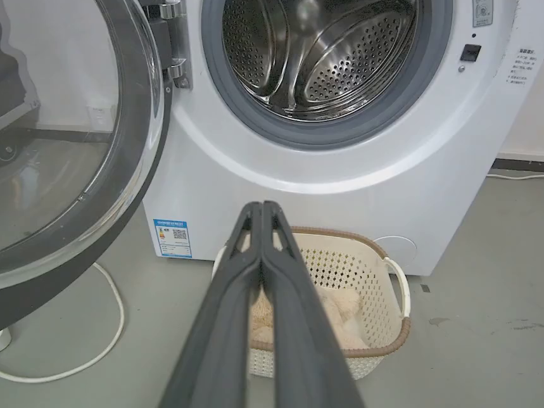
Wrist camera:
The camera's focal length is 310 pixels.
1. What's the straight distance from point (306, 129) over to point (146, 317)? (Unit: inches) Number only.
18.5
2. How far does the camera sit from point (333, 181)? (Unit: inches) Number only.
21.8
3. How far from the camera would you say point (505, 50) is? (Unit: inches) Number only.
15.5
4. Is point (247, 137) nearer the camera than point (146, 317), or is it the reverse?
point (247, 137)
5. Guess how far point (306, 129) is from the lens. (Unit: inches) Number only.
20.5
